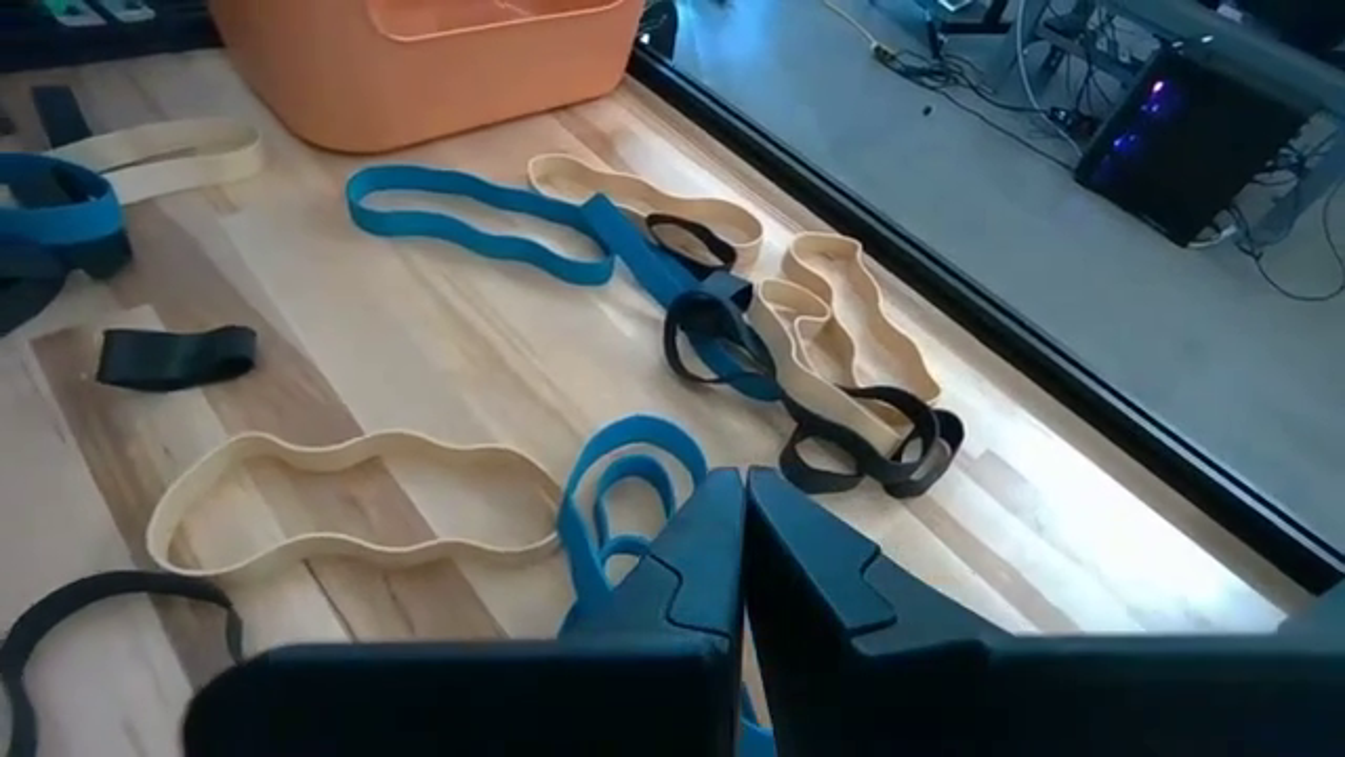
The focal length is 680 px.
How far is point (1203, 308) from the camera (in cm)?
217.7
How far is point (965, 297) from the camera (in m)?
0.414
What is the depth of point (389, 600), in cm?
24.8
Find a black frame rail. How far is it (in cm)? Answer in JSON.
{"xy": [1245, 512], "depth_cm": 35.2}
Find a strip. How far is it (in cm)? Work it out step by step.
Location: (152, 360)
Endpoints: (176, 334), (177, 390)
Span in the image = sqrt((177 - 176)^2 + (390 - 334)^2) = 56 px
True span: about 2.4 cm
Depth = focal length * true span / span in the image = 680 * 2.4 / 56 = 29.1 cm
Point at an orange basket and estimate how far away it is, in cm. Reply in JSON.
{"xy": [381, 74], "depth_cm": 36.9}
